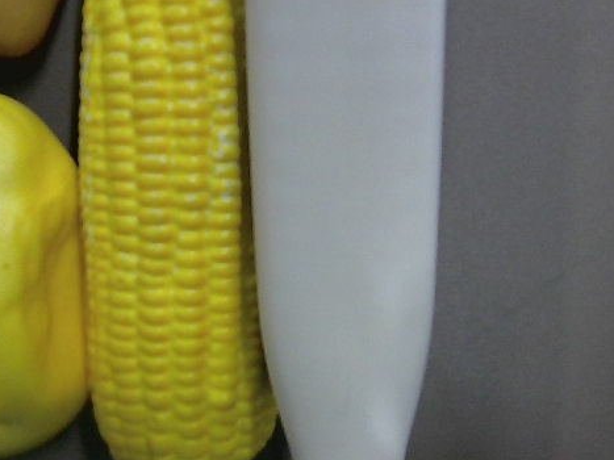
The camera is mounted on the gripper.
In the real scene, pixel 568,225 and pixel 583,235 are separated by 0.6 cm, point to point.
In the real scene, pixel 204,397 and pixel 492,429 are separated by 11.0 cm, point to point.
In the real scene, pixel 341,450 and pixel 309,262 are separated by 3.8 cm, point to point.
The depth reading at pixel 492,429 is 20.6 cm.
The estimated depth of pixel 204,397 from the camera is 14.3 cm.
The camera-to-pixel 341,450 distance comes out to 12.0 cm.
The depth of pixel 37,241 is 13.5 cm.
